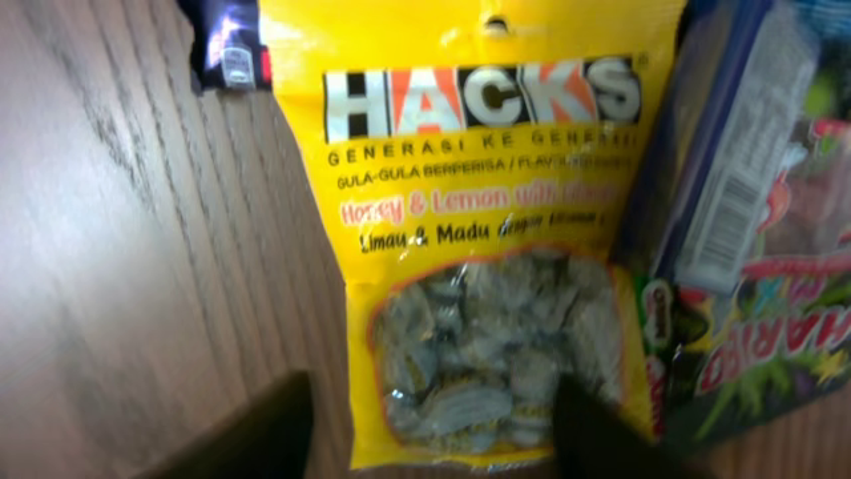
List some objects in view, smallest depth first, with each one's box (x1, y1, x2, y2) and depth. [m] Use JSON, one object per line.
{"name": "dark blue packet", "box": [613, 0, 818, 293], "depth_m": 0.105}
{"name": "yellow candy bag", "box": [259, 0, 683, 468], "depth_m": 0.110}
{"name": "dark blue packet", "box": [178, 0, 271, 93], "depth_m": 0.112}

